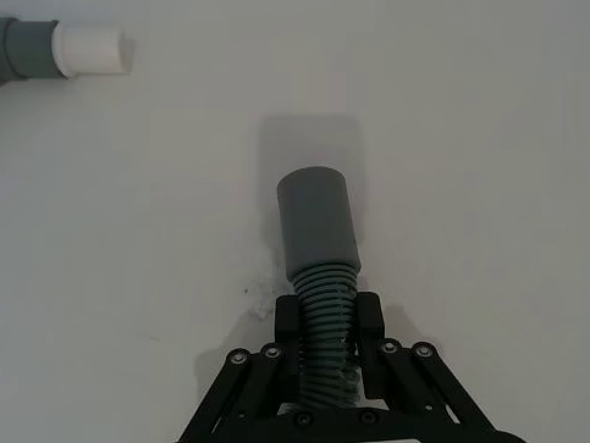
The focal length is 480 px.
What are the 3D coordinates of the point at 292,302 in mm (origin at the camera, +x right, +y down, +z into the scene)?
(-1, 28, 167)

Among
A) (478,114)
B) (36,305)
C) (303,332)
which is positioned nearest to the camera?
(303,332)

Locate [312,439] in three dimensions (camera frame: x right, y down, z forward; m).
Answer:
(0.004, 0.050, 0.110)

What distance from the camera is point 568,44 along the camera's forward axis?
0.237 metres

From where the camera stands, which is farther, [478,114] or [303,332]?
[478,114]

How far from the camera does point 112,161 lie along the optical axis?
20.8 centimetres

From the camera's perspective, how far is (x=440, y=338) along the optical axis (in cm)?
18.7

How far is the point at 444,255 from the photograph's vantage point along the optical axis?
0.197 metres

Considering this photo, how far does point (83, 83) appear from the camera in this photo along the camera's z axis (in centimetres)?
22.1

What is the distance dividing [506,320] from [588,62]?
14.2 cm

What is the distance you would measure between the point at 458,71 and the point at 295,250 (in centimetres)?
12.9

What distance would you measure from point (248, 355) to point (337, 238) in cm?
5.1

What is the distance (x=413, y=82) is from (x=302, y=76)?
0.175 ft

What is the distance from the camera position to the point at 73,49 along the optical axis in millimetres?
215

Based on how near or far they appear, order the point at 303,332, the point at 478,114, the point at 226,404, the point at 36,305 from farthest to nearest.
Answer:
1. the point at 478,114
2. the point at 36,305
3. the point at 303,332
4. the point at 226,404

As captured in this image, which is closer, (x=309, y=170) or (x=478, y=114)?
(x=309, y=170)

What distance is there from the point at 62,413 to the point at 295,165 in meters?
0.131

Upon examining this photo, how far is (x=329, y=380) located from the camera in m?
0.158

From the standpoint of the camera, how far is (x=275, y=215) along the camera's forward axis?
20.1 cm

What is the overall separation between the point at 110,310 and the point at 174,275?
0.027 metres

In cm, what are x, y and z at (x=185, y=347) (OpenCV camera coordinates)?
(-4.2, 4.8, 18.5)

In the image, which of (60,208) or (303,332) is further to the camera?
(60,208)

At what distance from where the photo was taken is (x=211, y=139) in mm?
212
